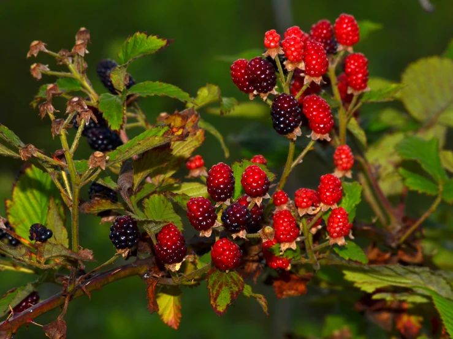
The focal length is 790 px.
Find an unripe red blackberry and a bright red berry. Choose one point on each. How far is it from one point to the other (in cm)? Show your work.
Unripe red blackberry: at (314, 60), depth ≈ 36.0 cm
Bright red berry: at (170, 244), depth ≈ 32.7 cm
Offset in the image plane ≈ 10.2 cm
Depth offset = 36.0 − 32.7 = 3.3 cm
Total distance = √(offset in the image plane² + depth offset²) = √(10.2² + 3.3²) = 10.7 cm
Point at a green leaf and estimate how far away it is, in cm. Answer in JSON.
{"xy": [30, 200], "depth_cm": 39.5}
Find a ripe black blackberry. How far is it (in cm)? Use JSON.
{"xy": [285, 114], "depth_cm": 35.2}
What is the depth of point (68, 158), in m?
0.320
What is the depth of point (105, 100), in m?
0.368
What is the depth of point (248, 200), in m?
0.348
